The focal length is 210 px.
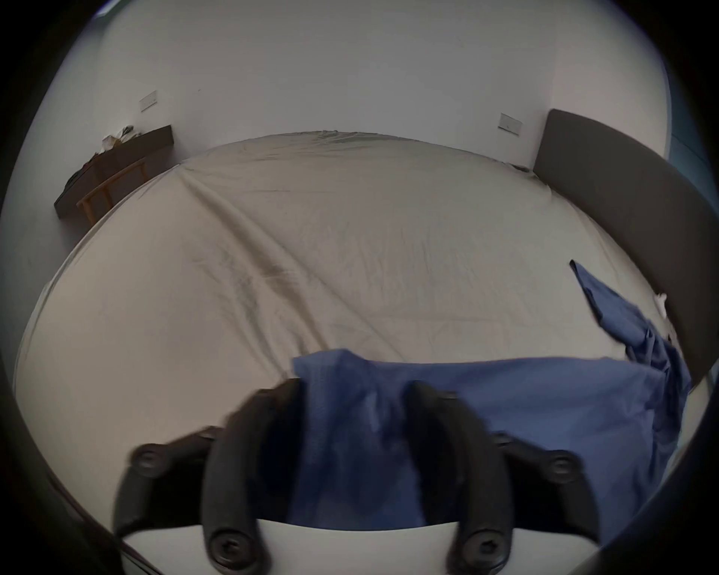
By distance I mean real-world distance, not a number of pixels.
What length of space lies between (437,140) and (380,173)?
86.1 centimetres

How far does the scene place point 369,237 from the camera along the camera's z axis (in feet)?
0.70

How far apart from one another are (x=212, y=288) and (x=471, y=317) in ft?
0.70

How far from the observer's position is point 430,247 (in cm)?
21.1

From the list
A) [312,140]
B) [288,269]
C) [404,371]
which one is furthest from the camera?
[312,140]

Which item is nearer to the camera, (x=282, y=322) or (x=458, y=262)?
(x=282, y=322)

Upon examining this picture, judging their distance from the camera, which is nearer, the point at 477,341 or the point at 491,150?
the point at 477,341

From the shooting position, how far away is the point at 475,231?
0.25 metres

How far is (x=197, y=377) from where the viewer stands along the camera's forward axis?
0.10m

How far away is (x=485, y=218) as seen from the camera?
285mm

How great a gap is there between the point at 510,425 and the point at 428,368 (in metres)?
0.08

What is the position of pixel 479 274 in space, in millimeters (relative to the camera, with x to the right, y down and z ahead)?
(117, -14, 189)

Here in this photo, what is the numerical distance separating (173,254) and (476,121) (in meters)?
1.37

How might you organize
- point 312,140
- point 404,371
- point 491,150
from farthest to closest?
point 491,150 > point 312,140 > point 404,371

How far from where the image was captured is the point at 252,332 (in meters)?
0.13

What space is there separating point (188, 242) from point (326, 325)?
0.21m

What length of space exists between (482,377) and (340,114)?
1178mm

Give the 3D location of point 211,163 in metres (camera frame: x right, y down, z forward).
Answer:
(-0.490, -0.412, 0.512)

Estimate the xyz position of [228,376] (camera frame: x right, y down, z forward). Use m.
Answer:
(-0.080, 0.054, 0.106)

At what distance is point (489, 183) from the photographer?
460 millimetres

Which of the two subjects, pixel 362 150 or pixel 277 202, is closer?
pixel 277 202

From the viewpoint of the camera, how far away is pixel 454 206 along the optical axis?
0.30 m

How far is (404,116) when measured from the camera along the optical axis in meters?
0.83
